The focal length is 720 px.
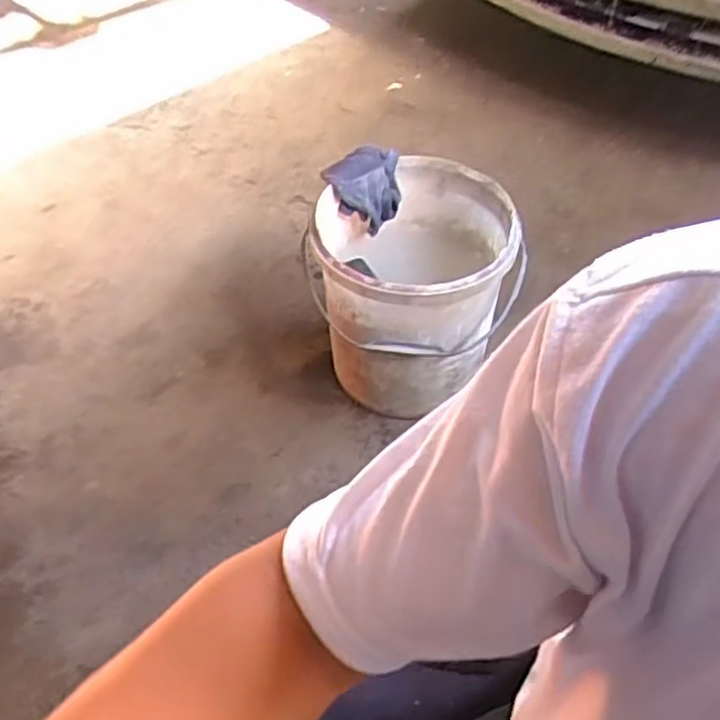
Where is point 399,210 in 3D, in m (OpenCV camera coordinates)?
(0.064, -0.241, 1.166)

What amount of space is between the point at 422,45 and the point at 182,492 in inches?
67.30

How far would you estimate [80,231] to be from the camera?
1566 mm

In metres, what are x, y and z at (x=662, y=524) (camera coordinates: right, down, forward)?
(0.107, 0.058, 0.257)

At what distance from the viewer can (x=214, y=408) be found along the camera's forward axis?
118.9cm

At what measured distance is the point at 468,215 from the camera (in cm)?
116.6

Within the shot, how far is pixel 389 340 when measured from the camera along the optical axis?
1.023 m

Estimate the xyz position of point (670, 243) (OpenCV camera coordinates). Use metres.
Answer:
(0.124, -0.047, 0.289)

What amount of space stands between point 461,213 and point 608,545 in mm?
949

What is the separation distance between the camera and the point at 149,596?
3.097 feet

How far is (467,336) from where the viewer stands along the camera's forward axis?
1.024 m

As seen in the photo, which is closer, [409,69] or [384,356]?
[384,356]

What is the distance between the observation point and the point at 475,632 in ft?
1.045

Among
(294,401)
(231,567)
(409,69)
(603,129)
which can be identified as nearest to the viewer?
(231,567)

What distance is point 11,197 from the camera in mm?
1570

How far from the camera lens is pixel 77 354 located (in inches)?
50.83

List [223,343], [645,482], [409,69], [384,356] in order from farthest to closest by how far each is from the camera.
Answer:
[409,69], [223,343], [384,356], [645,482]

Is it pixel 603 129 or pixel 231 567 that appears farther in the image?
pixel 603 129

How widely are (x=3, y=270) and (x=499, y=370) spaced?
4.488 feet

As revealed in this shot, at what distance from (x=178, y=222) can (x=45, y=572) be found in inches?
29.02

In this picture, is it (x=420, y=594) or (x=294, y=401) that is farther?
(x=294, y=401)

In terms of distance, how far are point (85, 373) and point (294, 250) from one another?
0.471 m

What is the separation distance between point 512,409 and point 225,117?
5.935ft
